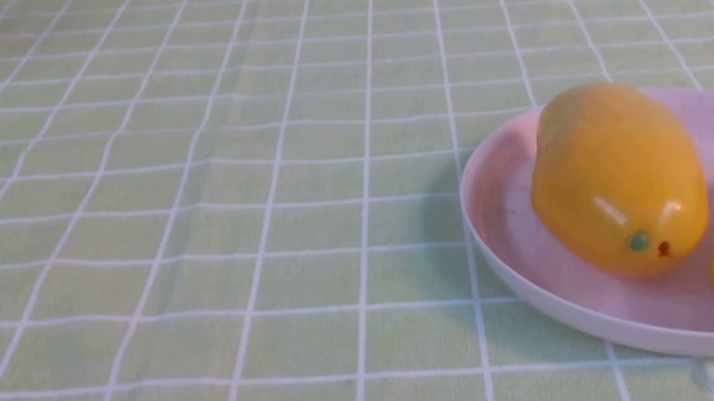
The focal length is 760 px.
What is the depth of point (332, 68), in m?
0.504
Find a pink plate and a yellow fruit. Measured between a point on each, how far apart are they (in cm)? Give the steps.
Pink plate: pixel (674, 313), depth ≈ 30.9 cm
Yellow fruit: pixel (617, 180), depth ≈ 28.9 cm
Gap across the image ≈ 5.8 cm
Depth gap = 30.9 - 28.9 = 2.0 cm
Straight-line distance = sqrt(gap across the image^2 + depth gap^2) = sqrt(5.8^2 + 2.0^2) = 6.1 cm
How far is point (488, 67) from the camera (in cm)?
49.1
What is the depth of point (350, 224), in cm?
37.3
